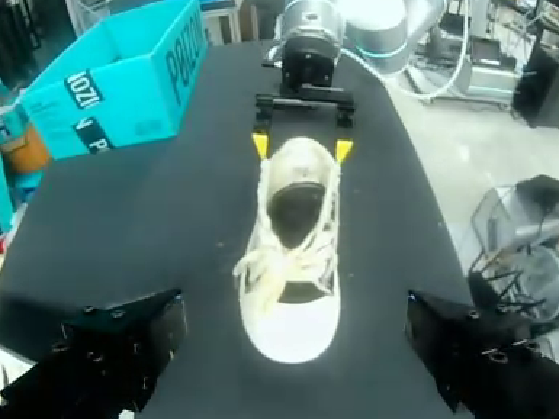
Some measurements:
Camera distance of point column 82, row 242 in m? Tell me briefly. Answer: Estimated at 0.374m.
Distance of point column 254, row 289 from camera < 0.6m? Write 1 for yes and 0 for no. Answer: 1
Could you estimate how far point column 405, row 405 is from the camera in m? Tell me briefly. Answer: Roughly 0.234m.
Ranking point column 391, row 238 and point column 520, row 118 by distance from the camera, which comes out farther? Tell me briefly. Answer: Point column 520, row 118 is more distant.
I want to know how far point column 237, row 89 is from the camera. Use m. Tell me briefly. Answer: Depth: 0.570m.
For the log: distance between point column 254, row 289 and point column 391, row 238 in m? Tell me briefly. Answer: Roughly 0.181m in a straight line.
